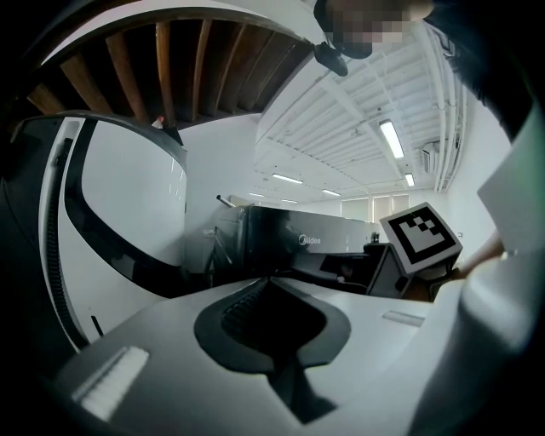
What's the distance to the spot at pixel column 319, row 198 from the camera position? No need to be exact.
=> 5.9m
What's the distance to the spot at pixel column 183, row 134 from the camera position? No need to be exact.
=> 1.2m
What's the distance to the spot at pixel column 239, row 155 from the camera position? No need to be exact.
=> 1.6m
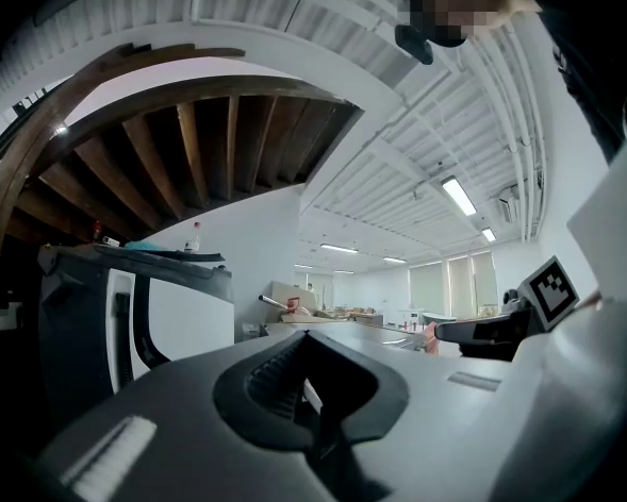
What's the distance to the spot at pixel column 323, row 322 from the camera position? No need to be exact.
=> 0.9m
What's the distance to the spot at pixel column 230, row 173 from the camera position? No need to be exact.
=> 1.2m
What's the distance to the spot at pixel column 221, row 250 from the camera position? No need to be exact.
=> 1.5m
